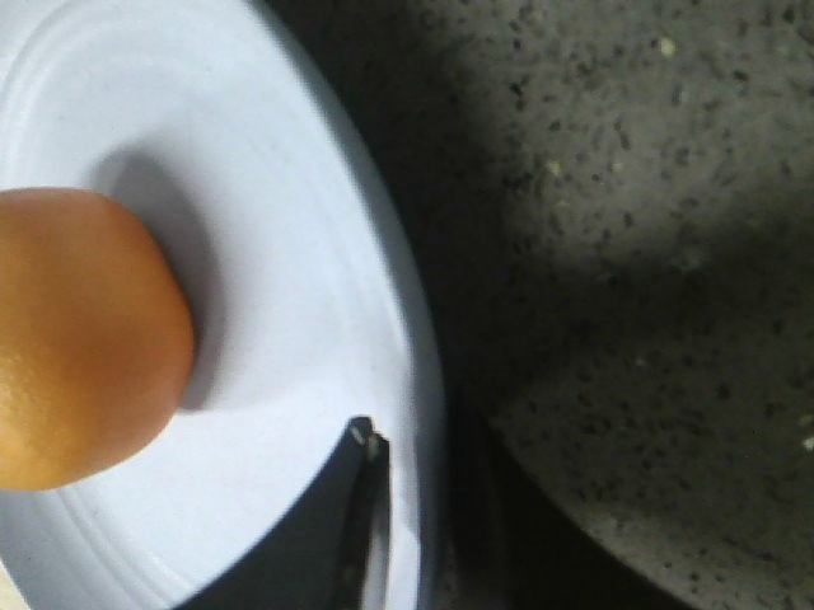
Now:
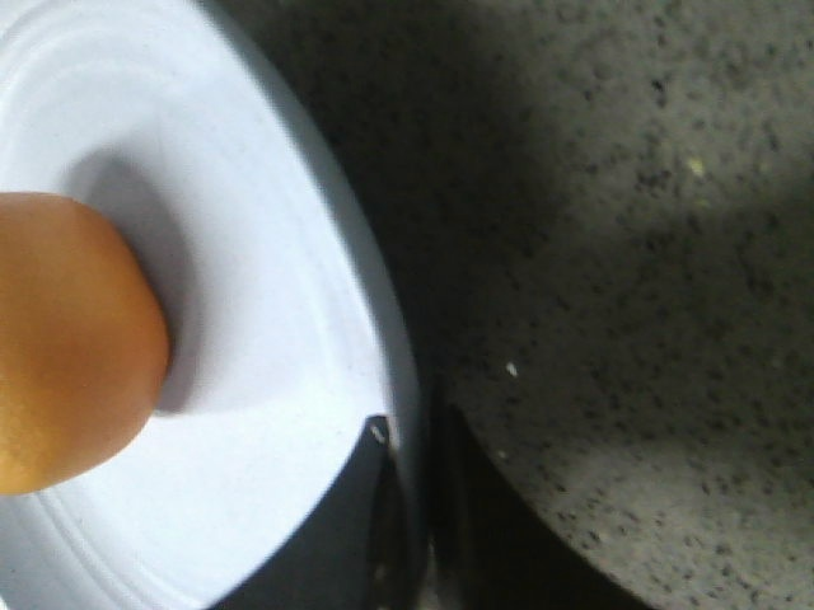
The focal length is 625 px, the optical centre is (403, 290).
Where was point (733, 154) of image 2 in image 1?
[588, 154]
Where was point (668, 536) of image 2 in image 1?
hidden
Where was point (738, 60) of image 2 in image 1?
[588, 60]
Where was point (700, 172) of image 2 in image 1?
[558, 173]
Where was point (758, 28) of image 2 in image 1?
[604, 28]
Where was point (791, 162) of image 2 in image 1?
[642, 160]
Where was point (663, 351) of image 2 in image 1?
[536, 357]
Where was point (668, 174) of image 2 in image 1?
[530, 177]
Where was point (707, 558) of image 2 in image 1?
hidden
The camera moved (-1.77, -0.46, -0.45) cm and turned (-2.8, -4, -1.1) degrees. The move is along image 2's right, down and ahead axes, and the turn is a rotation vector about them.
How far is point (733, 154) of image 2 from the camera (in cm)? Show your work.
Match in image 1: (588, 154)
Lens distortion: small
Without the rotation = (588, 154) rotated by (2.8, 4, 1.1) degrees = (642, 122)
Parallax in x = 642 - 733 = -91 px
Pixels from centre = 642 - 403 = 239 px
Depth = (focal length × move right - pixels from centre × move ahead) / parallax = (625 × (-1.77) - 239 × (-0.45)) / (-91) = (-1106.25 - (-107.55)) / (-91) = -998.7 / (-91) = 11.0 cm
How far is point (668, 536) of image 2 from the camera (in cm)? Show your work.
Match in image 1: hidden, so can't triangulate
Depth by eye ≈ 13.7 cm
